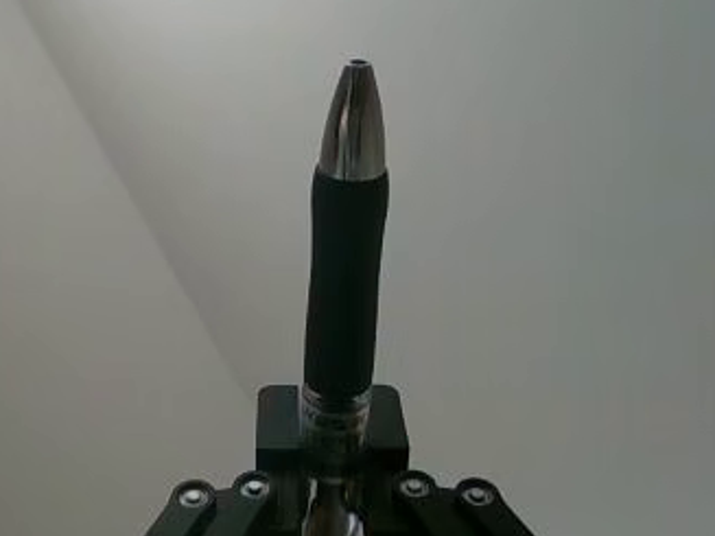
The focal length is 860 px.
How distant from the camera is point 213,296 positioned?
2.885 ft

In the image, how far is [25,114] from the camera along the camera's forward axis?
76.7cm

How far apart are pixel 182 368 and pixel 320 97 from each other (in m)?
0.34

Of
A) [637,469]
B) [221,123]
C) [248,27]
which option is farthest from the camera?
[221,123]

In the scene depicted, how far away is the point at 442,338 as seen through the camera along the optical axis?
669 mm

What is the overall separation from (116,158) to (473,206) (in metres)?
0.43

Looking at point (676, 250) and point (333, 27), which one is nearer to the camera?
point (676, 250)

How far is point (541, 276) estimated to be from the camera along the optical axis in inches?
22.04

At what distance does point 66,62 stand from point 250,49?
0.886ft

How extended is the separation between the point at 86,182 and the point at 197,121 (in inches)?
5.03

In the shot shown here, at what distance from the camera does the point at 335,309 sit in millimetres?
144

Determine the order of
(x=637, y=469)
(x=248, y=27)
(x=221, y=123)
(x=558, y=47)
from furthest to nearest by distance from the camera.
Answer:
(x=221, y=123), (x=248, y=27), (x=637, y=469), (x=558, y=47)

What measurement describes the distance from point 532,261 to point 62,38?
54.2 cm

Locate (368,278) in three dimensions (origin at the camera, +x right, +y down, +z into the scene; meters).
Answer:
(0.002, 0.002, 0.144)

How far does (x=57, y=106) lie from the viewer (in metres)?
0.79

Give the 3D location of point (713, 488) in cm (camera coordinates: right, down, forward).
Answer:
(21.0, 13.0, 53.7)

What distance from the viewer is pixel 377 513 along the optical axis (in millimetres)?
155

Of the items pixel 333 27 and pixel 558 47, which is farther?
pixel 333 27

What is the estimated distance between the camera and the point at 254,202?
2.518ft

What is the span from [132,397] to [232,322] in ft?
0.46

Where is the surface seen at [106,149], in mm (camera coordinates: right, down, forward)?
(-254, -119, 843)

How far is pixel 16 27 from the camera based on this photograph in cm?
77.4

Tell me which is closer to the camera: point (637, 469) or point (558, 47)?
point (558, 47)
